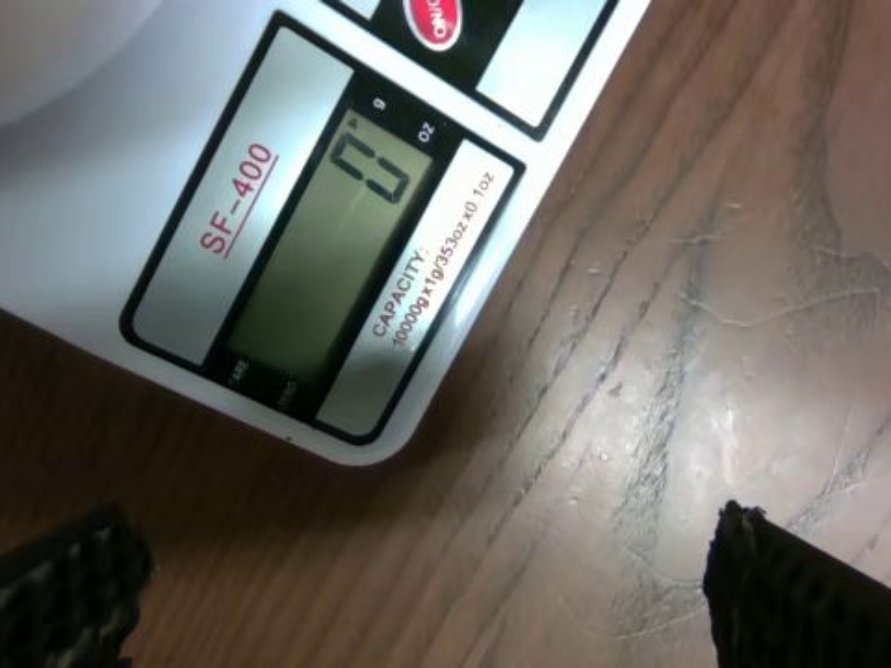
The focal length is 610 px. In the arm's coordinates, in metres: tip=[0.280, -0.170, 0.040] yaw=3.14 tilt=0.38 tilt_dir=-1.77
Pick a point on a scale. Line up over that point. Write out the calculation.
Scale: pixel (245, 219)
Where the gripper would land: (412, 456)
Gap right in the image ≈ -0.033 m
Gap up in the image ≈ 0.054 m
Image right, in the arm's axes = (cos(yaw), sin(yaw)) = (cos(3.14), sin(3.14)) = (-1.000, 0.002)
Image up, in the arm's axes = (-sin(yaw), cos(yaw)) = (-0.002, -1.000)
Move = gap right × image right + gap up × image up = -0.033 × (-1.000, 0.002) + 0.054 × (-0.002, -1.000) = (0.033, -0.054) m
New position = tip + move = (0.280, -0.170) + (0.033, -0.054) = (0.313, -0.224) m
Length of the move = √(0.033² + (-0.054)²) = 0.063 m
Lined up already (within 0.02 m)? 0.063 ≥ 0.02, so no
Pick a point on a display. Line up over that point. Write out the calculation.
Display: pixel (368, 173)
Where the gripper would land: (412, 456)
Gap right in the image ≈ -0.010 m
Gap up in the image ≈ 0.063 m
Image right, in the arm's axes = (cos(yaw), sin(yaw)) = (cos(3.14), sin(3.14)) = (-1.000, 0.002)
Image up, in the arm's axes = (-sin(yaw), cos(yaw)) = (-0.002, -1.000)
Move = gap right × image right + gap up × image up = -0.010 × (-1.000, 0.002) + 0.063 × (-0.002, -1.000) = (0.010, -0.063) m
New position = tip + move = (0.280, -0.170) + (0.010, -0.063) = (0.290, -0.233) m
Length of the move = √(0.010² + (-0.063)²) = 0.064 m
Lined up already (within 0.02 m)? 0.064 ≥ 0.02, so no
